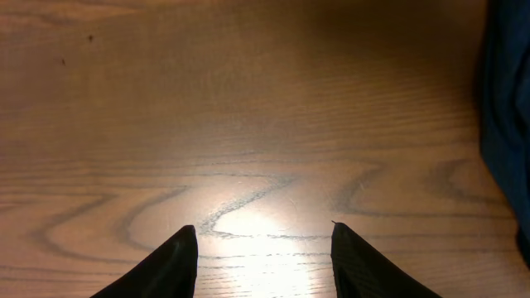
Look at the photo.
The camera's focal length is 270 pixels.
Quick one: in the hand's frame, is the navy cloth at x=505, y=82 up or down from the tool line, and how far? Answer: The up/down move of the end effector in its own frame that lines it up with the navy cloth at x=505, y=82 is 3cm up.
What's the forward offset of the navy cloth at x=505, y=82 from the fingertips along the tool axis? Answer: In the pointing direction, the distance still to close between the jaws and the navy cloth at x=505, y=82 is 16cm.
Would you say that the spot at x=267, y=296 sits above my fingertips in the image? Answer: No.
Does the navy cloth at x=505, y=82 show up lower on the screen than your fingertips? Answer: No.
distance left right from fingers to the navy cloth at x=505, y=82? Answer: The left/right gap between the gripper fingers and the navy cloth at x=505, y=82 measures 20cm to the right.
